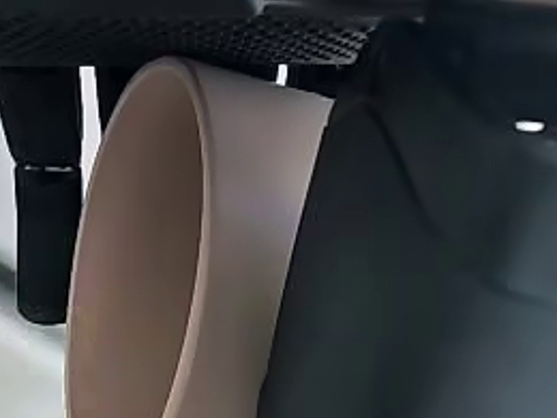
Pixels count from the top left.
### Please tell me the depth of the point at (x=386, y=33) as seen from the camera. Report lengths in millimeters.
Its depth is about 65 millimeters.

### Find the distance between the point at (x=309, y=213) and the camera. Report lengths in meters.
The camera is 0.075 meters from the point at (x=309, y=213).

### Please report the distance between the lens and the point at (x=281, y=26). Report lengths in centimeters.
About 9.5 centimeters from the camera.

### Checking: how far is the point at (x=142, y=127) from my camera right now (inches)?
It's roughly 5.0 inches from the lens.

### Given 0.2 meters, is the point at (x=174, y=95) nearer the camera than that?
yes

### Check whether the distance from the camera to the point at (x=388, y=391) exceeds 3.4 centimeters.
yes

